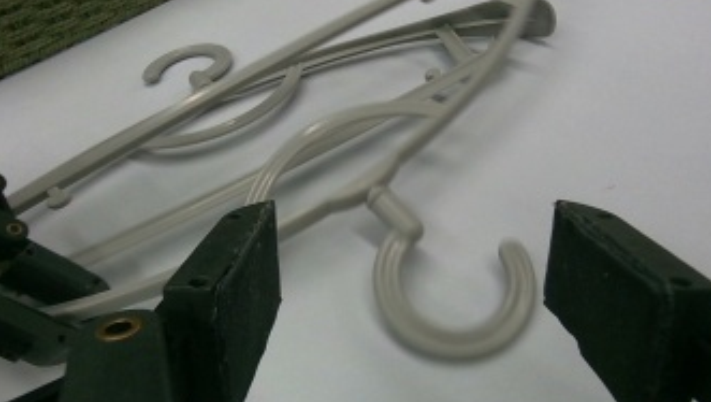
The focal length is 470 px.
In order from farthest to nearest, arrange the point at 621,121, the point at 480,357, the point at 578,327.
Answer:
1. the point at 621,121
2. the point at 480,357
3. the point at 578,327

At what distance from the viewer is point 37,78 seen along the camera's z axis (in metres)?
0.37

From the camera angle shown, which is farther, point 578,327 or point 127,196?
point 127,196

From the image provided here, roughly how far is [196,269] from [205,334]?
0.01 metres

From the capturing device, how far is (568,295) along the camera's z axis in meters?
0.10

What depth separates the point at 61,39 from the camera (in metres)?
0.39

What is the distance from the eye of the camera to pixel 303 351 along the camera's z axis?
184mm

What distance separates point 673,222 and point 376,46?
8.25 inches

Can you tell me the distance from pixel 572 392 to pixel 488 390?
2.8 centimetres

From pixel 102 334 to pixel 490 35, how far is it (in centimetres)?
31.0

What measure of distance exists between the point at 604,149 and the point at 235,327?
0.726ft

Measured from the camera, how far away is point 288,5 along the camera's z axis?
0.40 metres

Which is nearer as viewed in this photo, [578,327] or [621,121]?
[578,327]

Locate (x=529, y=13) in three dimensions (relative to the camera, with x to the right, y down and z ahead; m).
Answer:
(0.113, -0.121, 0.298)

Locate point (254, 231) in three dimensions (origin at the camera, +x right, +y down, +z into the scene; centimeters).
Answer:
(-1.9, 0.6, 8.7)

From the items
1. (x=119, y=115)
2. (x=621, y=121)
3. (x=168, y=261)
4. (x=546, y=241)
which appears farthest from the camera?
(x=119, y=115)

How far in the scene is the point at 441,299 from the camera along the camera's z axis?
7.49 inches

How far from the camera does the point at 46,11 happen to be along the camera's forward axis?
14.72 inches

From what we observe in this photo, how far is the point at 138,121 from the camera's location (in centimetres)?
30.9

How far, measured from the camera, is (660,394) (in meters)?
0.07

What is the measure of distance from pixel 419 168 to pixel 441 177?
0.042 feet

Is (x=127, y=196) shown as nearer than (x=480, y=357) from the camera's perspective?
No

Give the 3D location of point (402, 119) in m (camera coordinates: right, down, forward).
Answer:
(0.028, -0.048, 0.272)
